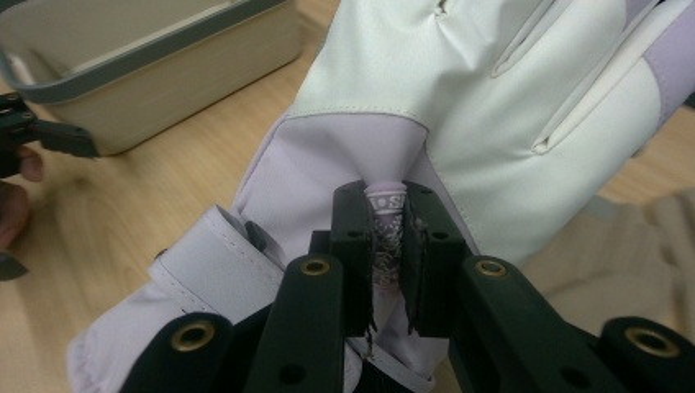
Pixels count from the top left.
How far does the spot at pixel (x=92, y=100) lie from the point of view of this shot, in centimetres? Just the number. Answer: 28.8
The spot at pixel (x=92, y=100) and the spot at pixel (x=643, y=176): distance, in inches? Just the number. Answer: 18.2
